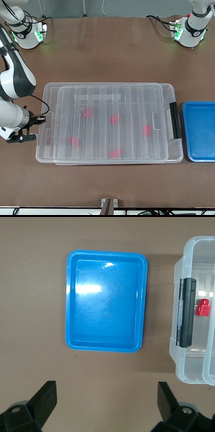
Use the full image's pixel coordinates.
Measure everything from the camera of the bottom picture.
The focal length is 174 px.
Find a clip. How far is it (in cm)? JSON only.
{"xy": [187, 313], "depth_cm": 43.9}
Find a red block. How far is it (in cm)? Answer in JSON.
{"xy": [203, 307], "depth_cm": 57.5}
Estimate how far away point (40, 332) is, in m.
0.621
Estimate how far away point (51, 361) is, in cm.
63.6
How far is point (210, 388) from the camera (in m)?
0.654
